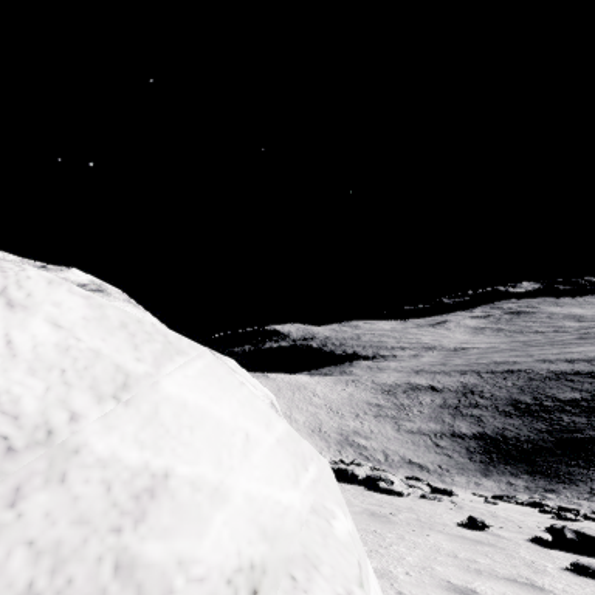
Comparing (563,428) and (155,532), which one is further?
(563,428)

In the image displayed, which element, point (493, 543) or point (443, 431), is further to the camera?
point (443, 431)

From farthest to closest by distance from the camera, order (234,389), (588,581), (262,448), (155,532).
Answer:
(588,581)
(234,389)
(262,448)
(155,532)

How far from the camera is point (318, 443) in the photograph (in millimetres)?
68389

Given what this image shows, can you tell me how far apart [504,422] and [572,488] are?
25764mm

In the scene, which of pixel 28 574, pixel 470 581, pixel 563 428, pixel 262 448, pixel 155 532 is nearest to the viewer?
pixel 28 574

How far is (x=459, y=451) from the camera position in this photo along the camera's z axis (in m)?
68.7

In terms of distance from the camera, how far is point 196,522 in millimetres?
1208

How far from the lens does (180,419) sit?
1.48 meters

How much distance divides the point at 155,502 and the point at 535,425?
3295 inches

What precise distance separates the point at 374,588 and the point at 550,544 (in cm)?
833

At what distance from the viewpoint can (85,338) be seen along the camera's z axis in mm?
1615

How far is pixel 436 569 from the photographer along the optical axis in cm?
540

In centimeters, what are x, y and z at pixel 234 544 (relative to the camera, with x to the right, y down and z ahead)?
(-16, 65, 123)

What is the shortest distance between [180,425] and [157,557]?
43 cm

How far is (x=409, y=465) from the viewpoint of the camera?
64.1 metres

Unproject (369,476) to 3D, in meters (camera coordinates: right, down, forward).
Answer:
(2.06, 5.22, 13.74)

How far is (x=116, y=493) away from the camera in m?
1.18

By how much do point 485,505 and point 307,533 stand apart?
14531 millimetres

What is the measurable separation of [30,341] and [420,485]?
14822mm

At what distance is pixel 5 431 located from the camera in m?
1.19

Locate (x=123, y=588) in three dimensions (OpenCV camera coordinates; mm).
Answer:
(-377, 632, 1001)

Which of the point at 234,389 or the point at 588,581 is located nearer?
the point at 234,389
